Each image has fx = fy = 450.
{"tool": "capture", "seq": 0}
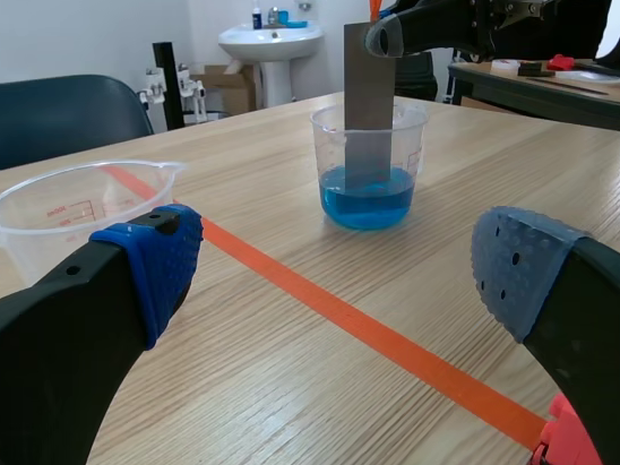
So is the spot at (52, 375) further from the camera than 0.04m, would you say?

yes

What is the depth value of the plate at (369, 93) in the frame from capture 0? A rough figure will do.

approximately 0.34m

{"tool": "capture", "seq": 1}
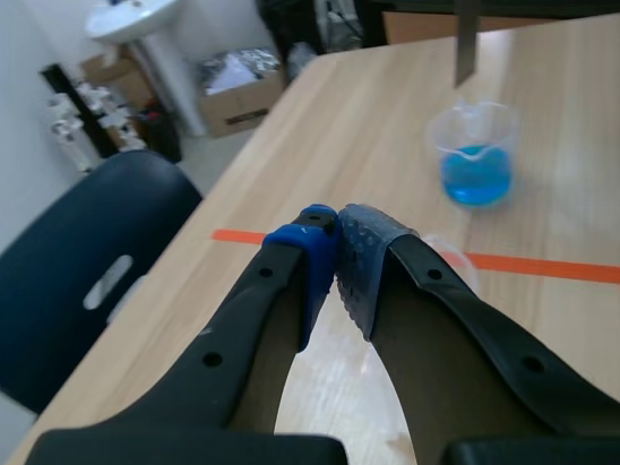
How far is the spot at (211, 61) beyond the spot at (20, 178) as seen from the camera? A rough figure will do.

approximately 0.65m

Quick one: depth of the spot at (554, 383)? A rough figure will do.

approximately 0.06m

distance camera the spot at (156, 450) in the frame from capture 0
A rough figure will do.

approximately 0.19m

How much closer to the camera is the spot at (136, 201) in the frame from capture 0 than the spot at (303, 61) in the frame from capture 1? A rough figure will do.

2.24m

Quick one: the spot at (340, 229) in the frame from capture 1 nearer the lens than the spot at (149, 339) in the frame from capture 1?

yes

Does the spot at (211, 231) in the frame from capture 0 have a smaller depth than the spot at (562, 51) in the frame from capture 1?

yes

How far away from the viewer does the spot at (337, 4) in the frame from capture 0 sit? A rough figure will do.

approximately 2.49m

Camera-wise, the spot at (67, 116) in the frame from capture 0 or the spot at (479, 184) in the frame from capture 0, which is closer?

the spot at (479, 184) in the frame from capture 0

